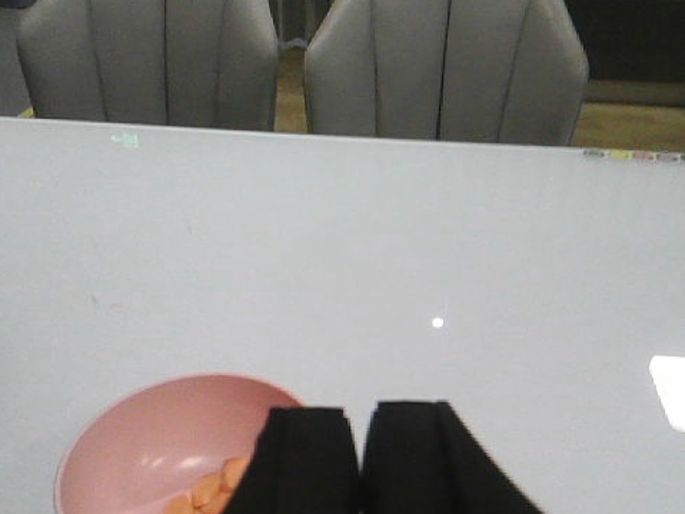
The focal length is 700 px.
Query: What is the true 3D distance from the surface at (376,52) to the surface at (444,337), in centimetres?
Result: about 84.9 cm
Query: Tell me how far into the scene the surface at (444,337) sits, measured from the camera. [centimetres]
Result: about 54.5 cm
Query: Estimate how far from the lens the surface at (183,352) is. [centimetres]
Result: about 52.4 cm
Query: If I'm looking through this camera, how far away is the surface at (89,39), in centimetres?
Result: about 133.8 cm
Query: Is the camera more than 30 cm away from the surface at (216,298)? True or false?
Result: true
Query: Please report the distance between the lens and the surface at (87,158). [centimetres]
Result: about 82.9 cm
